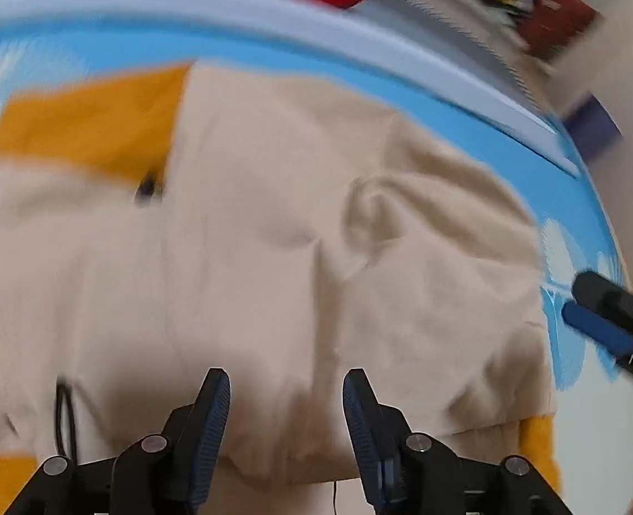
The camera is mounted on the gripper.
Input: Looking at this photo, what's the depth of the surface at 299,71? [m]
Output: 0.381 meters
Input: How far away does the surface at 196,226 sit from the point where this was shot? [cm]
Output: 19.5 centimeters
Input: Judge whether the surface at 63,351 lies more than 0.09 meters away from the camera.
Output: Yes
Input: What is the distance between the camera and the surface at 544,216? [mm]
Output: 532 millimeters
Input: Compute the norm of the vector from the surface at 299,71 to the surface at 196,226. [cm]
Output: 28.7 centimeters
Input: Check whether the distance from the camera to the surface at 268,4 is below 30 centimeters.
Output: No
